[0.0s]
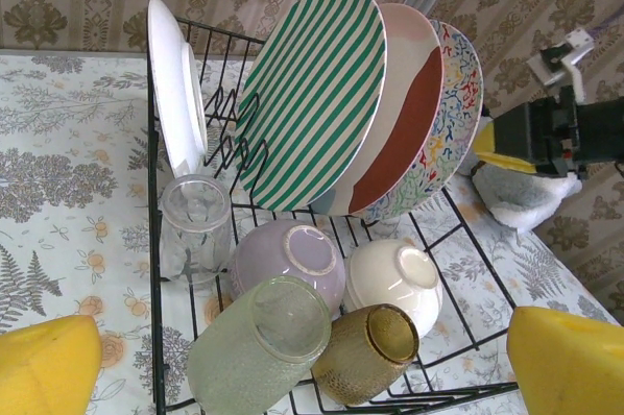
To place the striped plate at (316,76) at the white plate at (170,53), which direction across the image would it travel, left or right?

left

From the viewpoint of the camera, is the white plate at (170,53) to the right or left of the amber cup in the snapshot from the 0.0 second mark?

left

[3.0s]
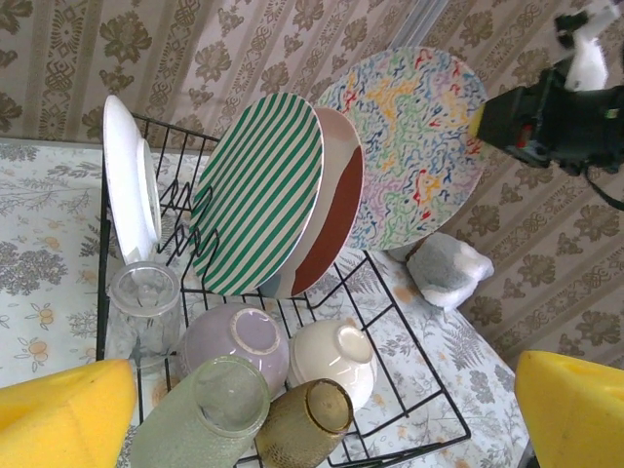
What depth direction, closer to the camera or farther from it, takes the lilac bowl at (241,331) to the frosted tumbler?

closer

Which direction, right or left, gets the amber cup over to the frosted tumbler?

left

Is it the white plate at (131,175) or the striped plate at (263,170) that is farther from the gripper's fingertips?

striped plate

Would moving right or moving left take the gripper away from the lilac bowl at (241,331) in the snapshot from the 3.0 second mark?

right

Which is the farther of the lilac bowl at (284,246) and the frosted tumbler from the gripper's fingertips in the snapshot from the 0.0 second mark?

lilac bowl

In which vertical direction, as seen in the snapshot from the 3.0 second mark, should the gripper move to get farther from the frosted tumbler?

up

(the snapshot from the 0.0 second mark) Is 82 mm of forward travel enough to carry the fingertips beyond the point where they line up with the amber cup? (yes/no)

no

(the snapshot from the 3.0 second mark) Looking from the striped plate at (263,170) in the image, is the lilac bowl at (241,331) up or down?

down

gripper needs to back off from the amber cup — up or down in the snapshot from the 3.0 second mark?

up

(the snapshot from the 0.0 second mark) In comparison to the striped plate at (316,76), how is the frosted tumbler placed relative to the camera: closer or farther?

closer

